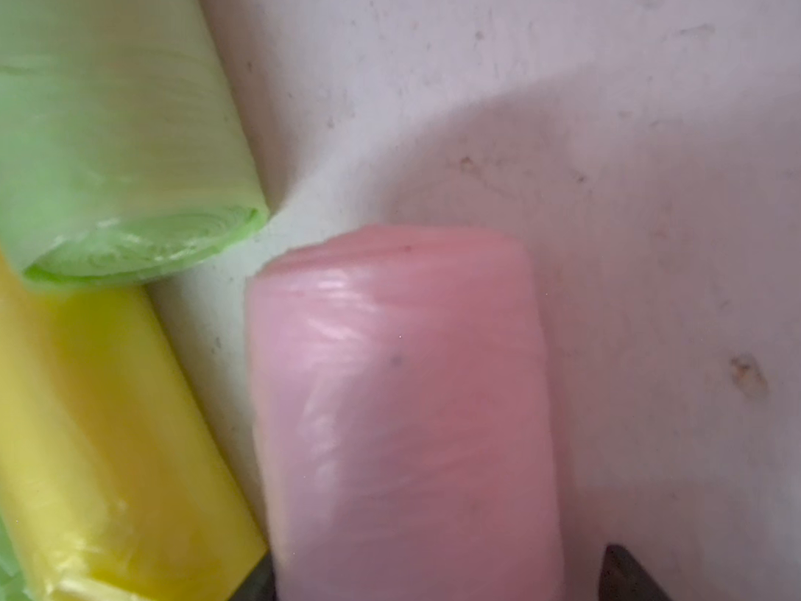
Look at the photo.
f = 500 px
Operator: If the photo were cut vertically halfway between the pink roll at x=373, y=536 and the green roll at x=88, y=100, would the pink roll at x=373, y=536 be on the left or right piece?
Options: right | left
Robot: right
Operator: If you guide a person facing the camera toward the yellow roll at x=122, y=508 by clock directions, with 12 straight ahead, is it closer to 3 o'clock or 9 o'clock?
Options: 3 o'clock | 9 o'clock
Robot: 3 o'clock
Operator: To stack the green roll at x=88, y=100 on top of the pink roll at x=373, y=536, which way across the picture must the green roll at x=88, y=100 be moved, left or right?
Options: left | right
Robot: right
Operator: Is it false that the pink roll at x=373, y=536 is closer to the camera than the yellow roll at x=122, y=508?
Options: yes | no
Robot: no
